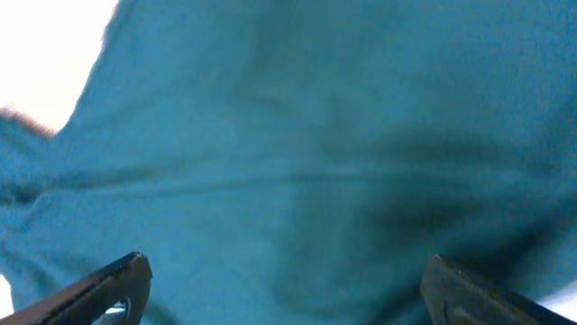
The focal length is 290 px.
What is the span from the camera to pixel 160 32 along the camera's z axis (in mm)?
253

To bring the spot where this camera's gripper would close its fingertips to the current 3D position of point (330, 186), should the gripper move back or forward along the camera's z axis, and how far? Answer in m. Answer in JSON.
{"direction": "forward", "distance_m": 0.121}

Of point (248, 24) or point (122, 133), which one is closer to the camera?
point (248, 24)

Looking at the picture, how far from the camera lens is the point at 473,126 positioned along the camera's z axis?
18.6 cm

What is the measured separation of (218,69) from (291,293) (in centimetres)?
18.8

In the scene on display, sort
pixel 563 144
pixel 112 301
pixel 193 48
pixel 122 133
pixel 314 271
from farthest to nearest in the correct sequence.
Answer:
1. pixel 122 133
2. pixel 193 48
3. pixel 314 271
4. pixel 563 144
5. pixel 112 301

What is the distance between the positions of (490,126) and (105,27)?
1.066 feet

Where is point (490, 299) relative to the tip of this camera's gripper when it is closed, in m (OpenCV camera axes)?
(0.046, -0.004, -0.030)

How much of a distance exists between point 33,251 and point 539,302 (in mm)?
446

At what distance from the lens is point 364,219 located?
0.686ft

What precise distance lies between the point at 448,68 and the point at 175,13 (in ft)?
0.716

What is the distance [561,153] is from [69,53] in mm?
403

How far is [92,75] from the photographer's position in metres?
0.277

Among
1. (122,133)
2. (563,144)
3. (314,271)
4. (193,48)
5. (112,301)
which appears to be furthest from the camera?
(122,133)

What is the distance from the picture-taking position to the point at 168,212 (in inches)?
10.18

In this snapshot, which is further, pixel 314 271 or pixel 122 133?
pixel 122 133

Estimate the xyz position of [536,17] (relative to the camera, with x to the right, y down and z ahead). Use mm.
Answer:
(149, -86, 173)

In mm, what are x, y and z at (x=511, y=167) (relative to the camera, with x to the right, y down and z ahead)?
(141, 4, 181)

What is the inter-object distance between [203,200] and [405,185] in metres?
0.160

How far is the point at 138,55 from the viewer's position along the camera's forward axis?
0.854 feet

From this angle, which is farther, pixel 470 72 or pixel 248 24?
pixel 248 24

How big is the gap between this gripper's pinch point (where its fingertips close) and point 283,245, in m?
0.137

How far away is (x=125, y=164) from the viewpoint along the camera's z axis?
0.270m

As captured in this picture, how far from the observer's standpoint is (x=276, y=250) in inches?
9.06

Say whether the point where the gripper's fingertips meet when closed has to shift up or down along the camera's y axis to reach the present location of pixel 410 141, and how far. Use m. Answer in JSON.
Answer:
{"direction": "up", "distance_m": 0.048}

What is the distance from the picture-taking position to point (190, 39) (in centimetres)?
24.4

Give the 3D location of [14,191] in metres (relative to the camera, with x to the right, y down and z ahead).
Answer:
(-0.294, 0.033, 0.314)
